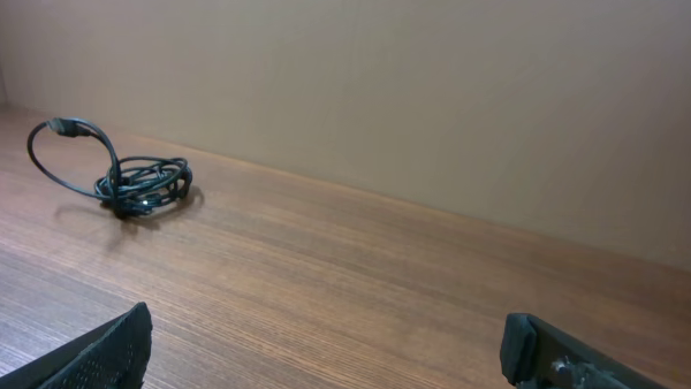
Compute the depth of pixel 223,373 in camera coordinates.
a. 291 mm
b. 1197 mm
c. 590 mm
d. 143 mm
a.

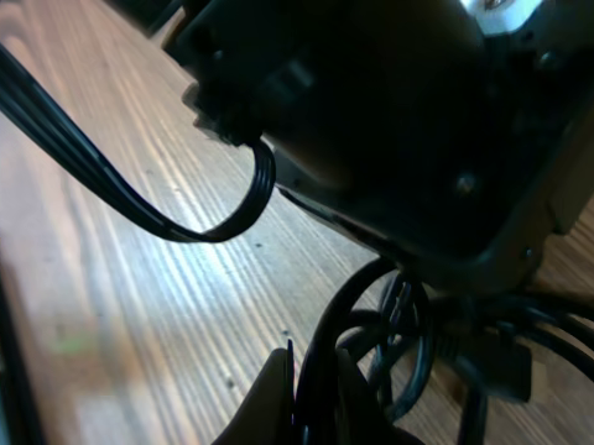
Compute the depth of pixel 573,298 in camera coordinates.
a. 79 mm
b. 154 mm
b.

